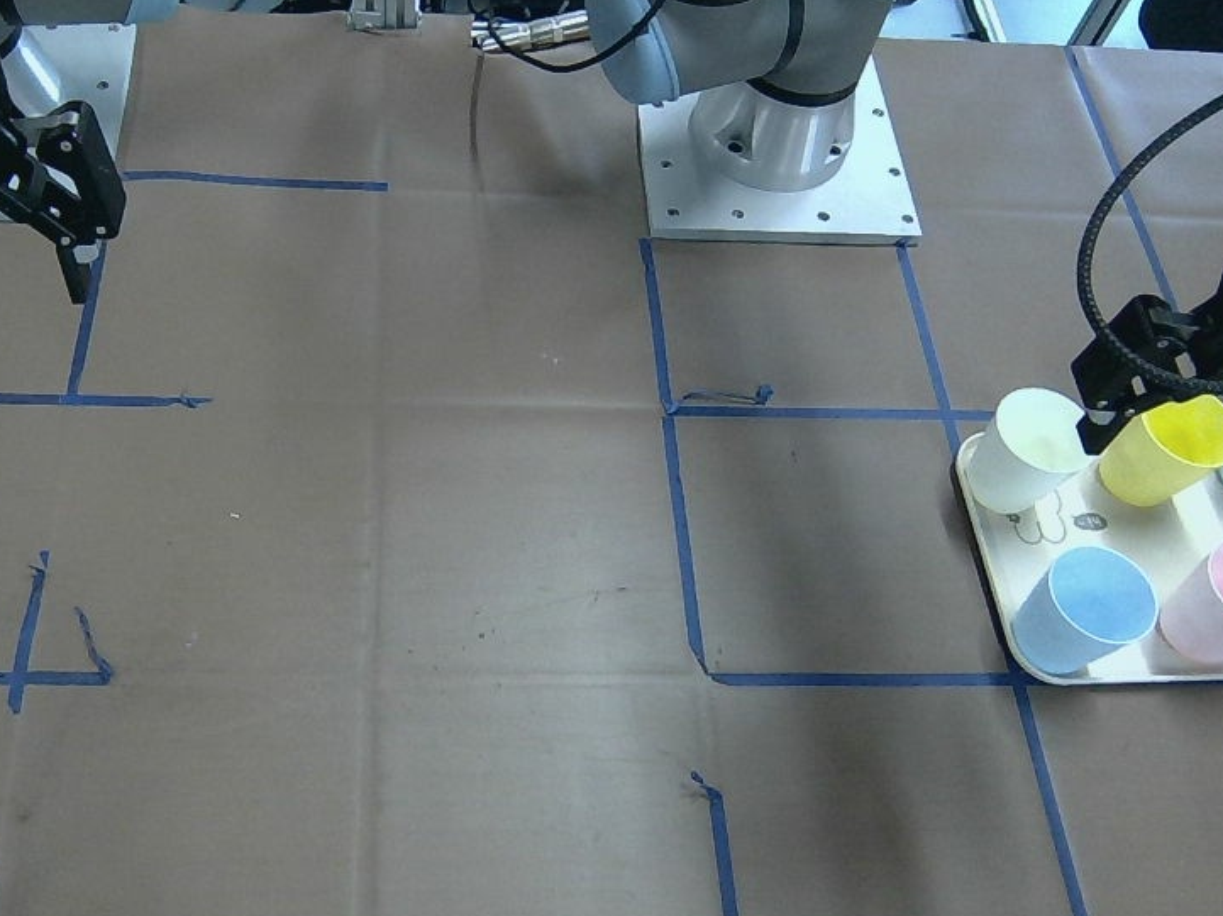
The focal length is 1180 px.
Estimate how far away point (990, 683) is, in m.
0.872
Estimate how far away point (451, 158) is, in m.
1.112
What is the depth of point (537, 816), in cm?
81.0
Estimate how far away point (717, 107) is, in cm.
108.6
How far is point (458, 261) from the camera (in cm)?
105.4
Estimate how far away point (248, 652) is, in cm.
86.0
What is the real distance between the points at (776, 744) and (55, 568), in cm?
54.6
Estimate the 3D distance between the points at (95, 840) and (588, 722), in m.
0.347
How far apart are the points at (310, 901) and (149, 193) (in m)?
0.648
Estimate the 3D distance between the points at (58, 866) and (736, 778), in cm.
46.4
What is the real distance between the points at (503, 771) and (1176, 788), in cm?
48.1
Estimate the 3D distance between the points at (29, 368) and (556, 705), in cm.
51.3
